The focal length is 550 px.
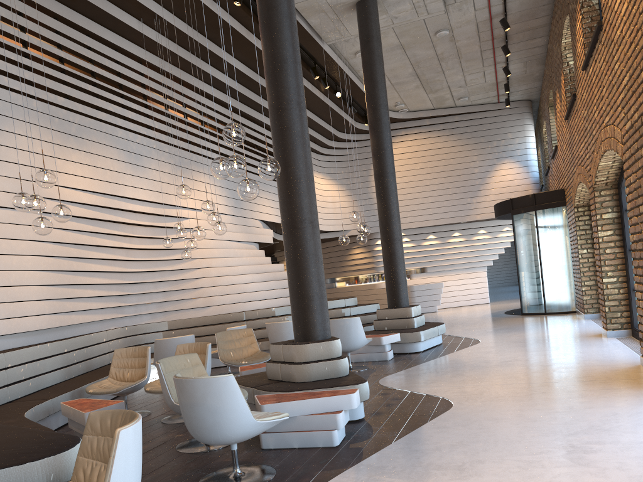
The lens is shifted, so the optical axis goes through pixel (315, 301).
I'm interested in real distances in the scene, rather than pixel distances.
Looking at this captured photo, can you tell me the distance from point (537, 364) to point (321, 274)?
120 inches

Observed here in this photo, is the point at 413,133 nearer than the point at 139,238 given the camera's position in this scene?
No

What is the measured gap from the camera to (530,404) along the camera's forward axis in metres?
4.86

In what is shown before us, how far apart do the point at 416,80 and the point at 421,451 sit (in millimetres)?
12248

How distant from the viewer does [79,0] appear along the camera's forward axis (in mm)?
7456

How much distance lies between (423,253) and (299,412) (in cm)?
1451

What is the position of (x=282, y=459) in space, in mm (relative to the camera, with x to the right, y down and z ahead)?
(-239, 1174, 4106)

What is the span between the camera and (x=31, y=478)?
270cm

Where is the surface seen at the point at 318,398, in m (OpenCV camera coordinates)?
(0.03, 0.77, 4.35)

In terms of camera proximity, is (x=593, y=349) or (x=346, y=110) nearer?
(x=593, y=349)

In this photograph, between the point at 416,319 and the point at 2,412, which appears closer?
the point at 2,412

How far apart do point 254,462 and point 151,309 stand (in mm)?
6270

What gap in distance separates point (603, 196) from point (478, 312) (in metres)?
7.64

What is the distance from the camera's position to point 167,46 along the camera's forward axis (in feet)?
30.0

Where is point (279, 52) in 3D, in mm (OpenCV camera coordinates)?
(-340, -2394, 5332)

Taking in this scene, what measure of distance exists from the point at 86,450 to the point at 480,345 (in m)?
7.26

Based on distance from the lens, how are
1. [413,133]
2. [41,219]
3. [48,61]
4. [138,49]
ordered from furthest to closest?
[413,133] → [138,49] → [48,61] → [41,219]

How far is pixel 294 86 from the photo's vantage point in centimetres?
537

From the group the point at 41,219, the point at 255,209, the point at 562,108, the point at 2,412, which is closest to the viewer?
the point at 41,219

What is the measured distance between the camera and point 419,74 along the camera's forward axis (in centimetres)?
1369

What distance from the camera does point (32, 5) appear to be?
23.4ft

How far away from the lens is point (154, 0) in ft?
27.3

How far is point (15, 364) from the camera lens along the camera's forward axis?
6.04 m
